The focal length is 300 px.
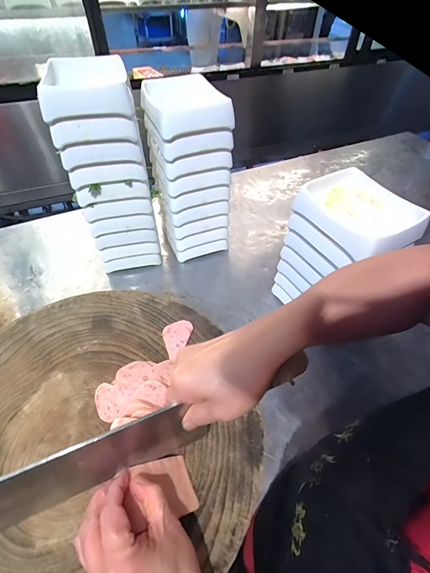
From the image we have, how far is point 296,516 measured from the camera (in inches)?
10.25

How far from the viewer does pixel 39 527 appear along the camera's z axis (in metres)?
0.292

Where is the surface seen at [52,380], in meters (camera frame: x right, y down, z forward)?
(-0.215, 0.124, 0.390)

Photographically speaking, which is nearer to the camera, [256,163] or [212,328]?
[212,328]

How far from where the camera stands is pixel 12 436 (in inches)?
13.46

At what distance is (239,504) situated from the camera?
0.313 metres

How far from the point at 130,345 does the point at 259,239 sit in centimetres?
43.9

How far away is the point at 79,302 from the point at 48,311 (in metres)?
0.045

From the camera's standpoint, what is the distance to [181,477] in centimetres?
32.1

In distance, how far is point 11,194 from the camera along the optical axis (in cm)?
107.4

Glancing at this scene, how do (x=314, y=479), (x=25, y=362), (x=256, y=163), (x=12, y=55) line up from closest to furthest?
(x=314, y=479), (x=25, y=362), (x=12, y=55), (x=256, y=163)

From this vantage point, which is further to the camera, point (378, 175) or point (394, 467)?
point (378, 175)

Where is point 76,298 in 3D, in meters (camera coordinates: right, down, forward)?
(-0.225, 0.019, 0.478)

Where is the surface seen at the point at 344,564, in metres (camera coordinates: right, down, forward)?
(0.084, 0.179, 0.190)

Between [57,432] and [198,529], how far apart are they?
192mm

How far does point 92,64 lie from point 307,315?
0.532 metres

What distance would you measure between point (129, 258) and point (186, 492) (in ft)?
1.560

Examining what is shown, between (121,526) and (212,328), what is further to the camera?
(212,328)

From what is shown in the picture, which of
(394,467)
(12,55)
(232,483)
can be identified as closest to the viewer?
(394,467)

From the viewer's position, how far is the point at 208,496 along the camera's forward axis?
0.317 m

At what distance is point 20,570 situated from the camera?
0.892ft

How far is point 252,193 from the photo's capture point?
88.1 cm

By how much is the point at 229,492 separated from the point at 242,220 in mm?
604
